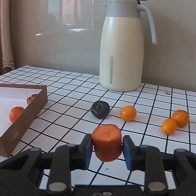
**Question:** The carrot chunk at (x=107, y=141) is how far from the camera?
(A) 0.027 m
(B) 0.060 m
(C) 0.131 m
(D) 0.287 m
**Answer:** (C) 0.131 m

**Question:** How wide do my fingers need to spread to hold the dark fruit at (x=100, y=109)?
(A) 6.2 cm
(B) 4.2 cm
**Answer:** (B) 4.2 cm

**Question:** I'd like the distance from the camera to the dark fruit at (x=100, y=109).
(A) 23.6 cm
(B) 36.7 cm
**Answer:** (B) 36.7 cm

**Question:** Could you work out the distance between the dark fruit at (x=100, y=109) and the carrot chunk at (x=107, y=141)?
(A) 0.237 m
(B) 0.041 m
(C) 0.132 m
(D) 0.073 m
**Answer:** (A) 0.237 m

